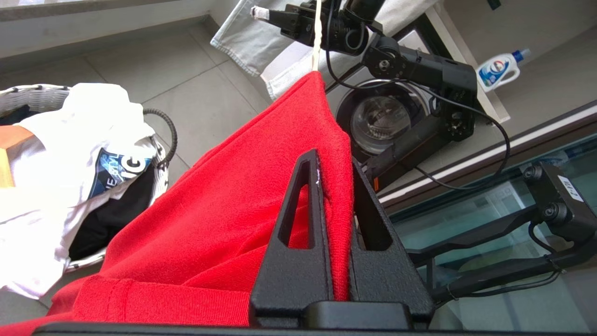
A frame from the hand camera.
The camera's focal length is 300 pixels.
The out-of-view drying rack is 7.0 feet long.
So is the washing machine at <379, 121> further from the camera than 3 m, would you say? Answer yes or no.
no
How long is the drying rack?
The drying rack is 7.0 feet long.
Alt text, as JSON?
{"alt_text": "A black robot gripper holds a red cloth near a laundry basket, with other robot arms in view."}
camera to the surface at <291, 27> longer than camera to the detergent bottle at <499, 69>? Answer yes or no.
no
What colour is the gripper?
Black
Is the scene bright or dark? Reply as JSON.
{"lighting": "bright"}
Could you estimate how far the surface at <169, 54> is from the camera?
about 1.34 m
